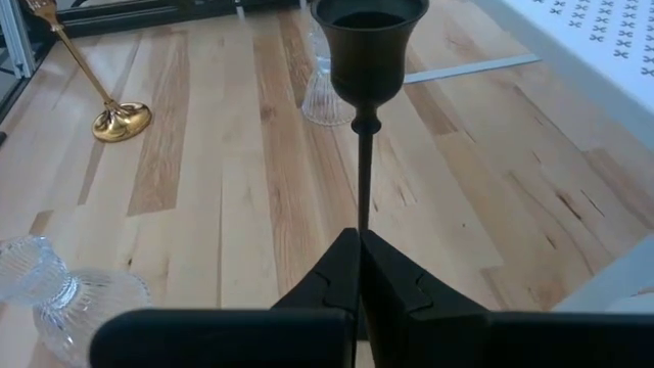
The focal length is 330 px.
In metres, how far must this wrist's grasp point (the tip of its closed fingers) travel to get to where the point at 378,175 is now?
0.212

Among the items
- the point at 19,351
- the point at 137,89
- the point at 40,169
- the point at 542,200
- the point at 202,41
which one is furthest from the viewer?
the point at 202,41

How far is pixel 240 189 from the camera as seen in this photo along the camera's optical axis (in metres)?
0.315

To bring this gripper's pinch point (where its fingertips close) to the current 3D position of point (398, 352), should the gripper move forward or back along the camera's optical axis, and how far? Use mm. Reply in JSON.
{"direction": "back", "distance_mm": 46}

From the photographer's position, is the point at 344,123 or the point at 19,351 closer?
the point at 19,351

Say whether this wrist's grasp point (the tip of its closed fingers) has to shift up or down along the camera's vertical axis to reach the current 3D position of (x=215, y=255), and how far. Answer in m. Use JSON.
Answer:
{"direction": "down", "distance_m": 0.038}

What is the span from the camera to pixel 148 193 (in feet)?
1.046

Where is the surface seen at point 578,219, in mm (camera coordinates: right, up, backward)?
(208, -27, -272)

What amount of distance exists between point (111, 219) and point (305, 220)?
0.178 metres

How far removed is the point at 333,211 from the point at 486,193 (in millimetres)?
137

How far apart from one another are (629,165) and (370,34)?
34.8 cm

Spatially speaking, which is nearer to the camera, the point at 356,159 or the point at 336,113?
the point at 356,159

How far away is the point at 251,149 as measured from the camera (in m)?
0.349

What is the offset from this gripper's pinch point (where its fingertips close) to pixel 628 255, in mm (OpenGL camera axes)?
(129, -13, -43)

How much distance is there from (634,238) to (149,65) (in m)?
0.577

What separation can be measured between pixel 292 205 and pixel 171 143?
0.547 ft

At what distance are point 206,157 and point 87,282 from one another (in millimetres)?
150

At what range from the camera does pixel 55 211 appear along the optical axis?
0.311 m

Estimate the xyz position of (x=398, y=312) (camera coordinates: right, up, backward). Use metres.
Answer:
(0.013, -0.023, -0.062)

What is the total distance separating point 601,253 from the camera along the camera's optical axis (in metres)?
0.253

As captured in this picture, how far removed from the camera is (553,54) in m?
0.168

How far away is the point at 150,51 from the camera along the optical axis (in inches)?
19.60

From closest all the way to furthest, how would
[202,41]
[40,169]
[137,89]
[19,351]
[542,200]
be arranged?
[19,351] → [542,200] → [40,169] → [137,89] → [202,41]

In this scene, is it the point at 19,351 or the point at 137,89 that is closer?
the point at 19,351

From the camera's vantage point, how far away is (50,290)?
0.210m

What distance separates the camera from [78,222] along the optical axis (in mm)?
301

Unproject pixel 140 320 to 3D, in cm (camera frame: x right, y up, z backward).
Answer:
(-1.9, -1.4, -3.4)
